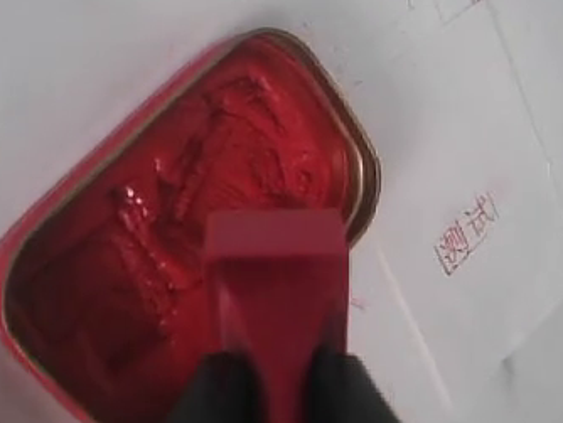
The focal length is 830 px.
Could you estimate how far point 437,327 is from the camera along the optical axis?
34.6 cm

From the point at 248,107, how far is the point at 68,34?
0.063m

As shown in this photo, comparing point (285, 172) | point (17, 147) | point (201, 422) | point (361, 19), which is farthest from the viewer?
point (361, 19)

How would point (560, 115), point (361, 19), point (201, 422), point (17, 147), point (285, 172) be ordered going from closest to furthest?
point (201, 422)
point (17, 147)
point (285, 172)
point (361, 19)
point (560, 115)

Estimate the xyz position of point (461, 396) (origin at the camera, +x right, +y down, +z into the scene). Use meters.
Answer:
(0.076, 0.079, 0.356)

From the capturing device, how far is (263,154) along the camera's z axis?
0.285m

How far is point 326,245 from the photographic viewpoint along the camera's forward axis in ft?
0.378

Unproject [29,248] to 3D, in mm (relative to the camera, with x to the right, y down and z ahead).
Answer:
(-69, 10, 228)

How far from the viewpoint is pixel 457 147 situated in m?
0.349

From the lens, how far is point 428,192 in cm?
34.0

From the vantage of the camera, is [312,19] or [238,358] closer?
[238,358]

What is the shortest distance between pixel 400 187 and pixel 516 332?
3.85 inches

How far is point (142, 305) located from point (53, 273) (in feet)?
0.103

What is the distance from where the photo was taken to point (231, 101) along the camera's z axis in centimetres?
27.0

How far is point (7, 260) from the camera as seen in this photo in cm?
22.1

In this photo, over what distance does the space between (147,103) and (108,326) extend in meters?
0.069

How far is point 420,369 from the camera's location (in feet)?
1.120

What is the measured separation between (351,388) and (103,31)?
0.595 feet

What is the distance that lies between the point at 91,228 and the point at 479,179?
0.600 ft

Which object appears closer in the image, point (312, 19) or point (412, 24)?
point (312, 19)

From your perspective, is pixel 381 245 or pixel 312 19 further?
pixel 381 245

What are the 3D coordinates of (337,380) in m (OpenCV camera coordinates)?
(0.007, 0.021, 0.106)

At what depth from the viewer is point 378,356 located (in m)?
0.327
